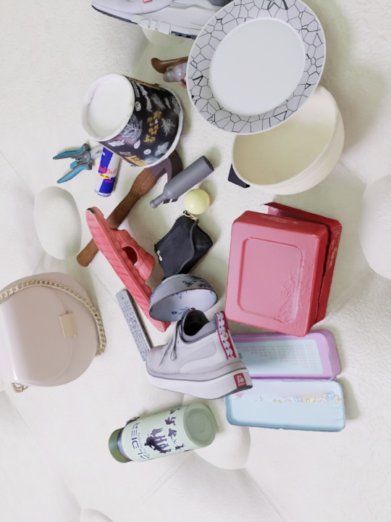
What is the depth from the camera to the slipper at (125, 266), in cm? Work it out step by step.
Opposite edges: (89, 208), (170, 323)
Physical size parallel to the image plane ≈ 24.0 cm
Apparent size = sqrt((170 - 89)^2 + (323 - 208)^2) = 141 px
Focal length ≈ 660 px
Depth = focal length * physical size / apparent size = 660 * 24.0 / 141 = 112.3 cm
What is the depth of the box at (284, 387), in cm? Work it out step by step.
Opposite edges: (225, 398), (344, 398)
Physical size parallel to the image plane ≈ 18.1 cm
Apparent size = 344 - 225 = 119 px
Depth = focal length * physical size / apparent size = 660 * 18.1 / 119 = 100.4 cm
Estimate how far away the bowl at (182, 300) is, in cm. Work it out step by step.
Opposite edges: (150, 314), (215, 292)
Physical size parallel to the image plane ≈ 11.2 cm
Apparent size = sqrt((215 - 150)^2 + (314 - 292)^2) = 69 px
Depth = focal length * physical size / apparent size = 660 * 11.2 / 69 = 107.1 cm
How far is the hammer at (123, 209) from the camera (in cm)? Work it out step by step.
Opposite edges: (178, 154), (76, 258)
Physical size parallel to the image plane ≈ 25.5 cm
Apparent size = sqrt((178 - 76)^2 + (258 - 154)^2) = 146 px
Depth = focal length * physical size / apparent size = 660 * 25.5 / 146 = 115.3 cm
